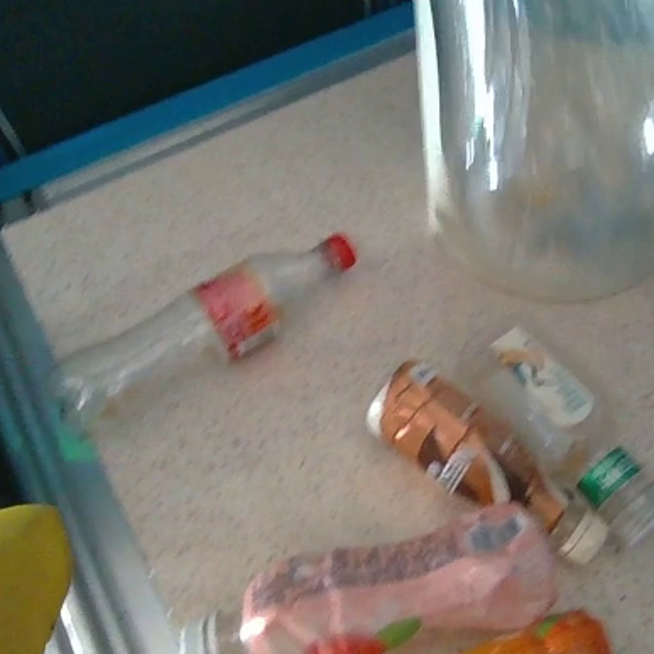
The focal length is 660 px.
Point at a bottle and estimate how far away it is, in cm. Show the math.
Position in the image: (462, 445)
Endpoints: (383, 386), (599, 549)
Size in pixels = sqrt((599 - 383)^2 + (549 - 386)^2) = 271 px
Physical size ≈ 16.3 cm
Distance = focal length * physical size / size in pixels = 660 * 16.3 / 271 = 39.7 cm
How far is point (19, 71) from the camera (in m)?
0.624
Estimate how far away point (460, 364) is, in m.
0.506
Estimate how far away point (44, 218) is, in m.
0.612
